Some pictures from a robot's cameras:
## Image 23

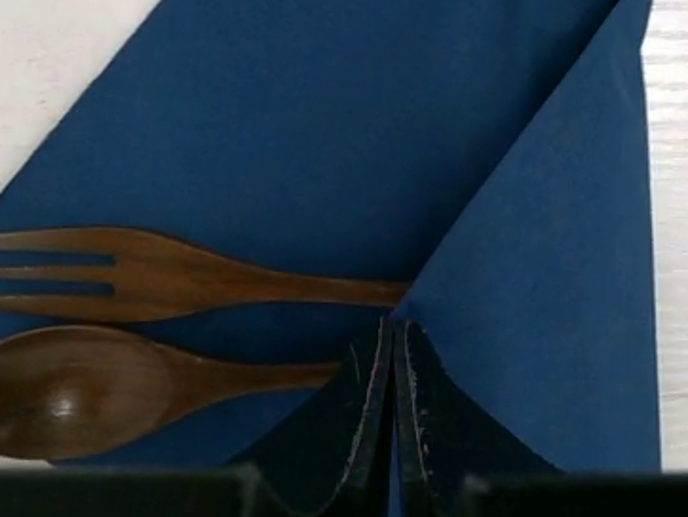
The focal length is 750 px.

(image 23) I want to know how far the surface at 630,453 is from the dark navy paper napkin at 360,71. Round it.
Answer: 12 centimeters
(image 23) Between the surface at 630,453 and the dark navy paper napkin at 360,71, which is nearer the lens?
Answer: the dark navy paper napkin at 360,71
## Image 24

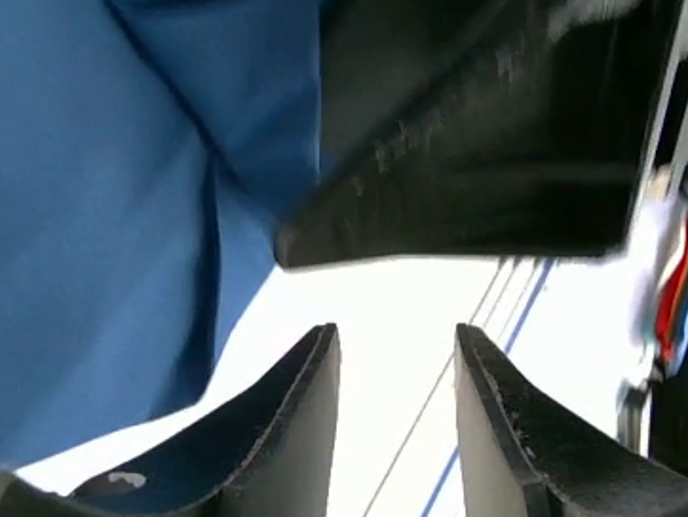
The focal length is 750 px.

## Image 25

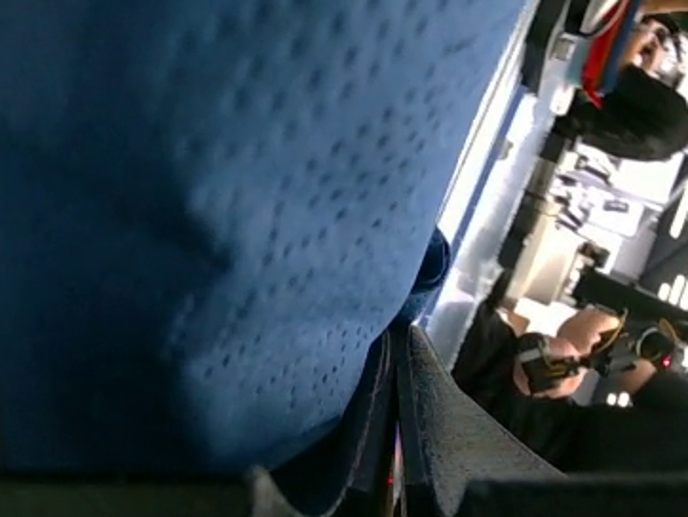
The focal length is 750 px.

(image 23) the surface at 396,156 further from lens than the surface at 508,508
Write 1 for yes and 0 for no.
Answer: 1
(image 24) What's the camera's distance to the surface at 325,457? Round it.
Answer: 12 centimeters
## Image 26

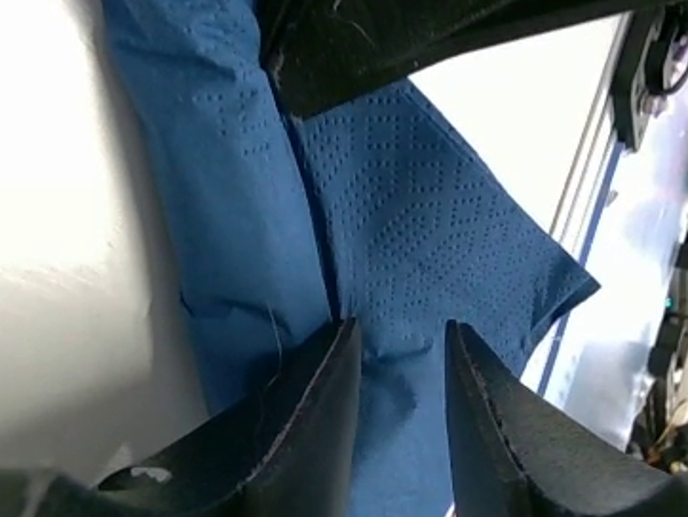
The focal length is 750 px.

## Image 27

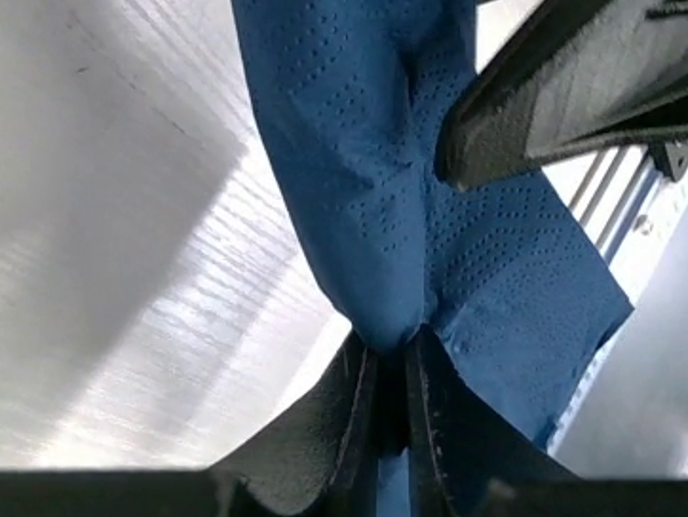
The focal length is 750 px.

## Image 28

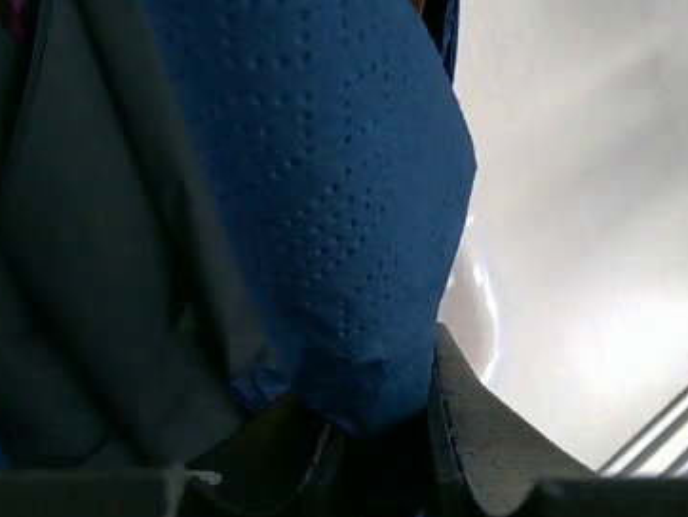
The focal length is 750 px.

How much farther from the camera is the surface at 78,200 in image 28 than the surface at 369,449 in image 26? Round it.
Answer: 6 centimeters
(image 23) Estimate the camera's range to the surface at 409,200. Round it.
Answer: 17 centimeters
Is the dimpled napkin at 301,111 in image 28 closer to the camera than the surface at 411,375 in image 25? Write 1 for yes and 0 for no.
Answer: 1
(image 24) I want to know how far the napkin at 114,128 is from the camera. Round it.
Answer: 17 centimeters
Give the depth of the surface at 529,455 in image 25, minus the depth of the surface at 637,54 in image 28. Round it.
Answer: -41 centimeters
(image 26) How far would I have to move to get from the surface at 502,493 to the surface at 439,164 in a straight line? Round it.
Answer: 9 centimeters
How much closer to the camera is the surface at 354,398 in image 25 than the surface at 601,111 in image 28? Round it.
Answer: 37 centimeters
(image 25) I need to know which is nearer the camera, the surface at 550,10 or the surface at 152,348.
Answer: the surface at 152,348
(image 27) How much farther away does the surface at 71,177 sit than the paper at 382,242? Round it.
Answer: 5 centimeters
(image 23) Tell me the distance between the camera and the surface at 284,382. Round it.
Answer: 18 centimeters
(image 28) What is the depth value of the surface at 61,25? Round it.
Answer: 22 centimeters
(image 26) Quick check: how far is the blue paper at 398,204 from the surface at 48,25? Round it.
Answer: 7 centimeters
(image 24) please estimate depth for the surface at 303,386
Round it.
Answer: 11 centimeters
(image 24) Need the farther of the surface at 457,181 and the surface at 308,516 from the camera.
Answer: the surface at 457,181
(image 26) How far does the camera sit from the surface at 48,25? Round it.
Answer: 10 centimeters
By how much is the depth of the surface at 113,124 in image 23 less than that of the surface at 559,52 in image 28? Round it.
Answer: 29 centimeters
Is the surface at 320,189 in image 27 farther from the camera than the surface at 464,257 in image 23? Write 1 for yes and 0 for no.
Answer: 0
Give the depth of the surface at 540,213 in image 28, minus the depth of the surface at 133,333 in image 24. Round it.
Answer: 26 centimeters
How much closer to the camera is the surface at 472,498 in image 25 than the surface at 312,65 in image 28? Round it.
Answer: 3 centimeters
